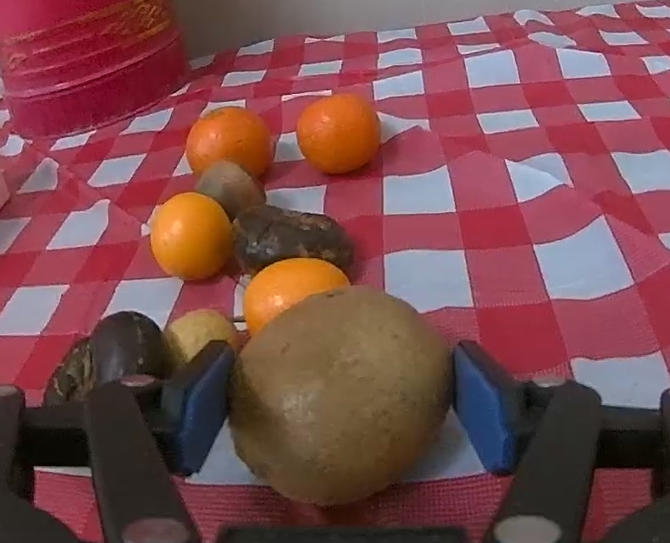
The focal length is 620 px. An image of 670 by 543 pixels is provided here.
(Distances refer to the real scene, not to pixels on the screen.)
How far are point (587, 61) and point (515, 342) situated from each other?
0.232m

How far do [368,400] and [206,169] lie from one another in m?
0.165

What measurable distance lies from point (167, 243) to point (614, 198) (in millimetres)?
178

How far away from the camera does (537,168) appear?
26.4 cm

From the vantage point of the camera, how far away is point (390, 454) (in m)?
0.128

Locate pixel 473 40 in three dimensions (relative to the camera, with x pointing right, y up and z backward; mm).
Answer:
(99, 164, -422)

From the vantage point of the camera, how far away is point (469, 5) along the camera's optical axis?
48.4cm

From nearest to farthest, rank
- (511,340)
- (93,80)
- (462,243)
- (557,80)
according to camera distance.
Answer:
(511,340) < (462,243) < (557,80) < (93,80)

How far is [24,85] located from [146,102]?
91 millimetres

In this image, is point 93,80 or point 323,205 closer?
point 323,205

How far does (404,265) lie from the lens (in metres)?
0.230

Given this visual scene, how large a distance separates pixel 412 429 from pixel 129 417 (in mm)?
62

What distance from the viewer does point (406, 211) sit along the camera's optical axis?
259 millimetres

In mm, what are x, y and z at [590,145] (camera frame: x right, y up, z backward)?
(121, 58, -276)

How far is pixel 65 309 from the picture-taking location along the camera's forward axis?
24.4 cm

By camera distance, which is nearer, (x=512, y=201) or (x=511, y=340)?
(x=511, y=340)

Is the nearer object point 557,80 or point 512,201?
point 512,201

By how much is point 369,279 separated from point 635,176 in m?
0.128

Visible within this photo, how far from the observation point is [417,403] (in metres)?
0.125

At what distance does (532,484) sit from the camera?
69mm

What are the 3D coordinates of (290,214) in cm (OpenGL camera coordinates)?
(-1.6, 2.0, -22.5)

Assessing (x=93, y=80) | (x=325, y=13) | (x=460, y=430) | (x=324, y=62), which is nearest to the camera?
(x=460, y=430)

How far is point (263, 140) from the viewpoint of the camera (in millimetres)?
293
